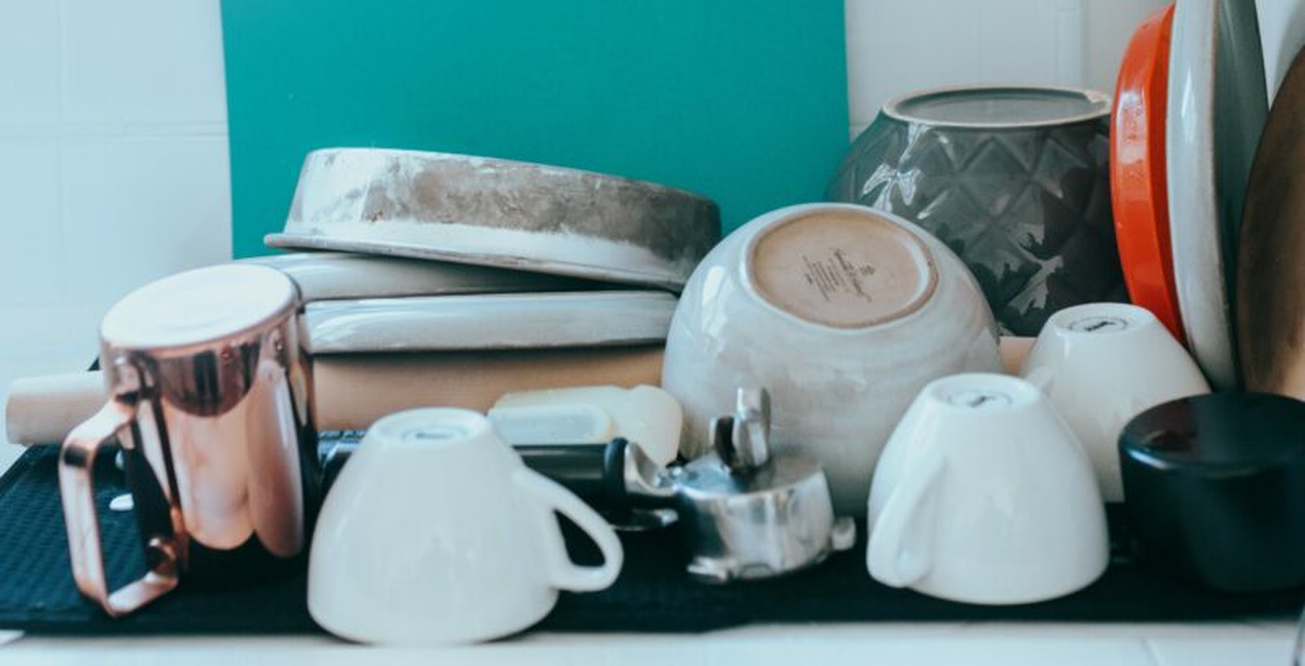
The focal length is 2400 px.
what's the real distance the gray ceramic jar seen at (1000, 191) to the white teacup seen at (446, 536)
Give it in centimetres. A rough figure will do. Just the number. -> 38
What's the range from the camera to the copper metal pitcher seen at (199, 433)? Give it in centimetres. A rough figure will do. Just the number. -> 96
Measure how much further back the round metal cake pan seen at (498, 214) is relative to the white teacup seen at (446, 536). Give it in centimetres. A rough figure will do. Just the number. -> 22
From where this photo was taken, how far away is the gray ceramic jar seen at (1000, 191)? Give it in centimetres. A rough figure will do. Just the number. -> 118
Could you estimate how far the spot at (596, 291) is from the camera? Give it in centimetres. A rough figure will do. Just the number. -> 117
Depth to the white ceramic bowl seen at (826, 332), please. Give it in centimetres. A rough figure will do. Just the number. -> 104
